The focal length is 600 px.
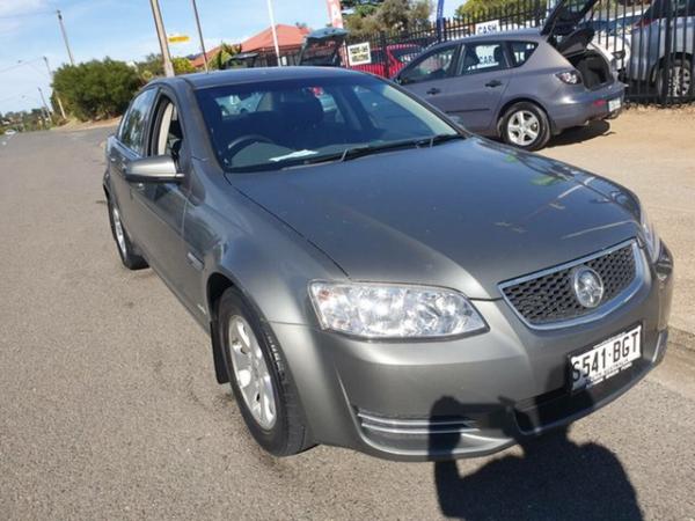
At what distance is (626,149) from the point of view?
7.86 meters

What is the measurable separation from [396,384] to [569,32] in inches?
296

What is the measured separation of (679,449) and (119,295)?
3.96 metres

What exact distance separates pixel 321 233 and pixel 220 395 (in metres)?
1.30

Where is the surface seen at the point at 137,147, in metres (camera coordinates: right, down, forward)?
(-1.49, -0.80, 4.23)

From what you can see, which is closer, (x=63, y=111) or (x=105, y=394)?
(x=105, y=394)

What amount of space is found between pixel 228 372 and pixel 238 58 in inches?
830

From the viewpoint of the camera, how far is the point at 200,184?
291cm

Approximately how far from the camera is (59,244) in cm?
671

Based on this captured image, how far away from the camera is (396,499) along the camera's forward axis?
2279 mm

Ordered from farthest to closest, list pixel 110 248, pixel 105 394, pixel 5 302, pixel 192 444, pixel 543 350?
pixel 110 248, pixel 5 302, pixel 105 394, pixel 192 444, pixel 543 350

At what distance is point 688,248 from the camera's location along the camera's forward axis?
413cm

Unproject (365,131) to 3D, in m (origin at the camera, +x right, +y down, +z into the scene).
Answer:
(0.10, -0.74, 3.45)

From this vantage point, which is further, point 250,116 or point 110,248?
point 110,248

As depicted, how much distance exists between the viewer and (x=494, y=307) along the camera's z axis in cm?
201

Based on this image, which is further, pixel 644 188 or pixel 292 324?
pixel 644 188

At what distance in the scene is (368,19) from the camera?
51.4 metres

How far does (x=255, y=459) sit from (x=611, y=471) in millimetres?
1454

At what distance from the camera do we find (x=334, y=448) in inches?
103

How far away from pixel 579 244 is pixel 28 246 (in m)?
6.48

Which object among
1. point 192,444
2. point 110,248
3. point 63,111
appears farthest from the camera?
point 63,111

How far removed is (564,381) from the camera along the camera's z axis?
2.09 m

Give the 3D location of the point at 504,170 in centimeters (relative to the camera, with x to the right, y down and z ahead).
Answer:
(76, -43, 289)
